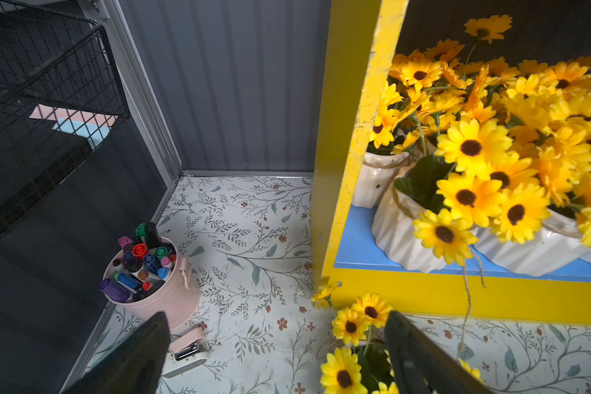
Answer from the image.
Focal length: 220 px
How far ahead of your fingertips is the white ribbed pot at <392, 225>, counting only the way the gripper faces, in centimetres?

roughly 13.6 cm

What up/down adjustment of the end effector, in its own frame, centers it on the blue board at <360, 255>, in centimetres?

down by 9.0 cm

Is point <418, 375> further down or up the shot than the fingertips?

down

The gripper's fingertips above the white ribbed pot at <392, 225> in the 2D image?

no

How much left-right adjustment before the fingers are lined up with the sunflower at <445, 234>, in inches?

right by 4.4 in

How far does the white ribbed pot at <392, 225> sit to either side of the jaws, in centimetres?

right by 12.5 cm

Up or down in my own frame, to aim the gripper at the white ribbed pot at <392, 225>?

down

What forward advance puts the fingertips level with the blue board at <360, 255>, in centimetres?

roughly 14.4 cm

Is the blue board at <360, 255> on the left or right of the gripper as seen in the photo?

right

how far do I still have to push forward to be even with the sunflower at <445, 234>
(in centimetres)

roughly 5.7 cm

